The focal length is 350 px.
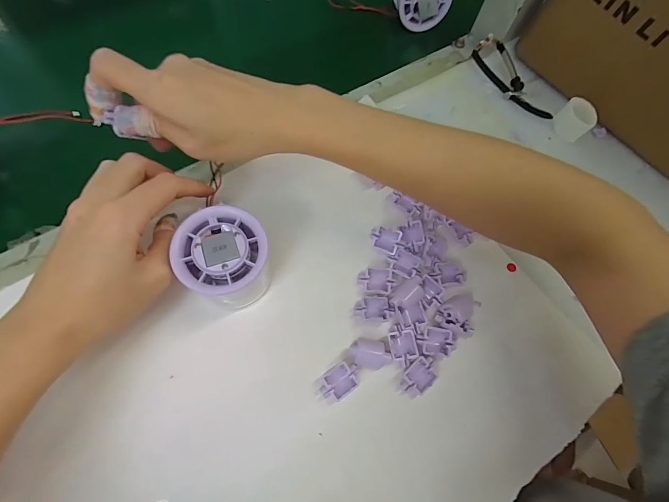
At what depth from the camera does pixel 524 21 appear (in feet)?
1.16

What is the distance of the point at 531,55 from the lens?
36.5 cm

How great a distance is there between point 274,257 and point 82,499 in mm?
193

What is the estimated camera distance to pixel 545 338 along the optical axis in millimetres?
267

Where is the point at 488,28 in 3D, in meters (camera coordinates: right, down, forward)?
(0.165, -0.238, 0.372)

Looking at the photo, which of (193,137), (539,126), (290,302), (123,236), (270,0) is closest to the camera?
(123,236)

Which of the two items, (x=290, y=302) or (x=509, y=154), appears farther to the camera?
(x=290, y=302)

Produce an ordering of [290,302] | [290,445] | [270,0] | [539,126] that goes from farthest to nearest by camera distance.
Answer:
[270,0] > [539,126] > [290,302] > [290,445]

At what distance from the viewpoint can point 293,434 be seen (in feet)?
0.81

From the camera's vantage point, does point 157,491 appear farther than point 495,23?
No

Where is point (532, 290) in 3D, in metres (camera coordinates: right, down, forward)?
(0.161, 0.032, 0.282)

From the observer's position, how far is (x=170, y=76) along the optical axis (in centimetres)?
19.8

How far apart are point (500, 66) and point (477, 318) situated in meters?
0.27

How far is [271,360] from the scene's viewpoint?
0.861 ft

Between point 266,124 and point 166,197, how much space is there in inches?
2.92

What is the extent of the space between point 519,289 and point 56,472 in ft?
1.13

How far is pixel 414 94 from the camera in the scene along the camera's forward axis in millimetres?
348

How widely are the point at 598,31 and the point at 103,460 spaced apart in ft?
1.66

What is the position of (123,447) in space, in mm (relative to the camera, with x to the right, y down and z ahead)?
(-134, 125, 220)

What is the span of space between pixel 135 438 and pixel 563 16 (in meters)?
0.49

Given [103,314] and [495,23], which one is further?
[495,23]

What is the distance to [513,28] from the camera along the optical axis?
360mm

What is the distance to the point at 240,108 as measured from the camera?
208mm
